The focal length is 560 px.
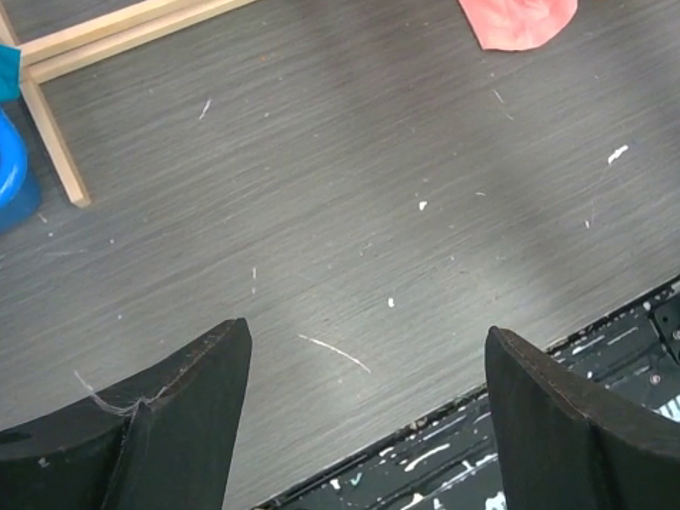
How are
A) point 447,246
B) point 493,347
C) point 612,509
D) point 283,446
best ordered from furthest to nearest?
point 447,246
point 283,446
point 493,347
point 612,509

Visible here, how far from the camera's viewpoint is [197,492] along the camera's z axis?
10.5cm

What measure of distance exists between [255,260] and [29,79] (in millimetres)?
272

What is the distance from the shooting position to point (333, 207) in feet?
1.882

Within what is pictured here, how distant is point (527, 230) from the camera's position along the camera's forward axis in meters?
0.588

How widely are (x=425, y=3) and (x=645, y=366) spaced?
462mm

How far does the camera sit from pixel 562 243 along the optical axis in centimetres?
58.9

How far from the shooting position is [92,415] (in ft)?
0.277

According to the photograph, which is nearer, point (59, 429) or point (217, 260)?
point (59, 429)

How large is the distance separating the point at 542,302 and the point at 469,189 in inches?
5.59

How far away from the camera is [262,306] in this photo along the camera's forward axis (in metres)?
0.552

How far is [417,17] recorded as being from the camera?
0.615 metres

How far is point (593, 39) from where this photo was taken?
63.1 centimetres

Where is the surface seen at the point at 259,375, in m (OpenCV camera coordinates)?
(-0.077, 0.116, 0.542)

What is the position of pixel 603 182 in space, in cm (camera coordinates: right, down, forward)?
(29.3, -8.1, 60.5)

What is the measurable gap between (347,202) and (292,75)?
0.147 m

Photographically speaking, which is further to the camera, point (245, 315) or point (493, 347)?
point (245, 315)

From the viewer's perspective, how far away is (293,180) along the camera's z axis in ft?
1.885

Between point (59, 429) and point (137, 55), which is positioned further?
point (137, 55)

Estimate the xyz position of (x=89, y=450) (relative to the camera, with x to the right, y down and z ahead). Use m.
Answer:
(-0.029, 0.023, 0.066)

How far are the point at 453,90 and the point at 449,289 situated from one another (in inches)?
8.54

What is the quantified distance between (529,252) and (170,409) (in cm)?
54.4

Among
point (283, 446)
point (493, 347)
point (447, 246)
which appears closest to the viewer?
point (493, 347)
